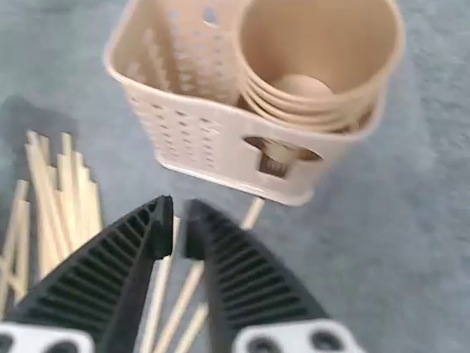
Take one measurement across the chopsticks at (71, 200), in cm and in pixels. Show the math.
Actual span ~ 5.3 cm
Opposite edges: (38, 204), (99, 197)
Span in pixels = sqrt((99 - 38)**2 + (204 - 197)**2) = 61 px
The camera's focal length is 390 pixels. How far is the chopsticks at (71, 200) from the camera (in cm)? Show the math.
Distance = focal length * actual span / span in pixels = 390 * 5.3 / 61 = 33.9 cm
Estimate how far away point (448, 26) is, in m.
0.392
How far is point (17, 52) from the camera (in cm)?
41.8
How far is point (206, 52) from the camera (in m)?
0.290
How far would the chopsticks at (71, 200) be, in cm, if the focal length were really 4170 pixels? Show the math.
Distance = focal length * actual span / span in pixels = 4170 * 5.3 / 61 = 362.3 cm
